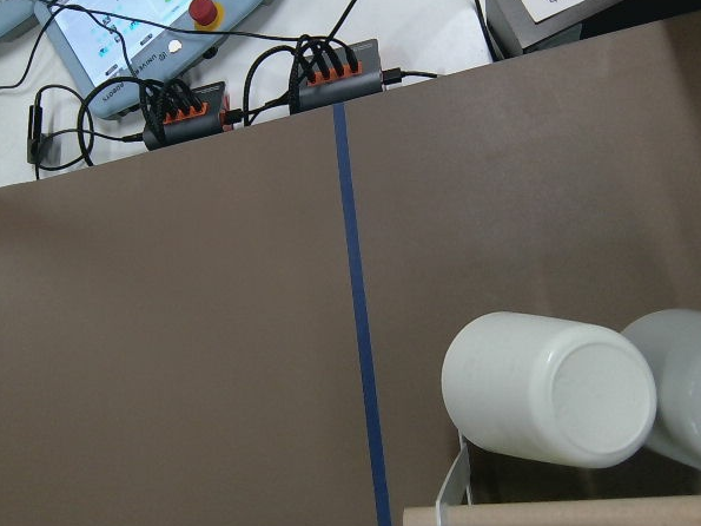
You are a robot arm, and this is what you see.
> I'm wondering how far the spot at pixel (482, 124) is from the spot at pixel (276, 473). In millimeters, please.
306
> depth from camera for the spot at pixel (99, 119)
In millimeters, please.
643
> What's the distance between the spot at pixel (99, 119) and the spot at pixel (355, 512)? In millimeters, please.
524
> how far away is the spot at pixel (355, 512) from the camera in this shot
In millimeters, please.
387
